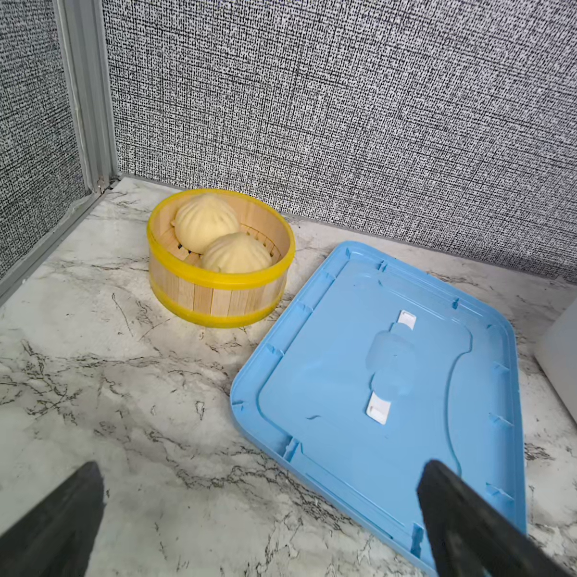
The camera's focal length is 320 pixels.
Please find the distance between the blue lid @ (382, 347) and the gripper's fingertips.
Options: 29.7 centimetres | 14.1 centimetres | 62.5 centimetres
Answer: 29.7 centimetres
